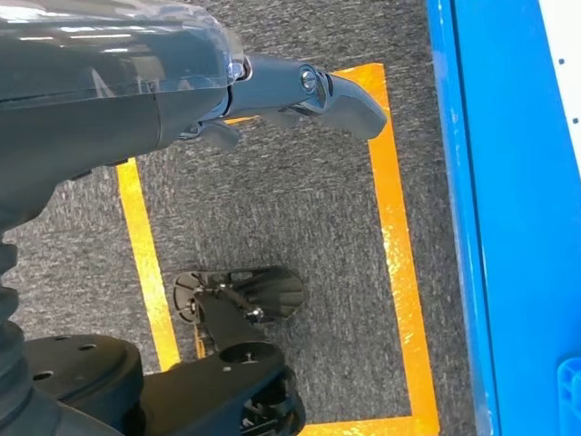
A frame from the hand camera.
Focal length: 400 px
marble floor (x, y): Not in this picture.
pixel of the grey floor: <300, 209>
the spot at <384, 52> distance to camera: 63.1 cm.
